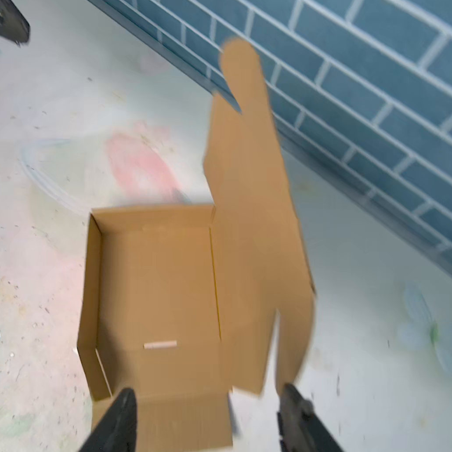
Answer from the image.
Estimate the left/right move needed to align the gripper with the box at [194, 273]. (Unit: mm) 10 mm left
How far ahead of the fingertips is the box at [194, 273], measured along the gripper's pointing direction, in mm? Approximately 271 mm
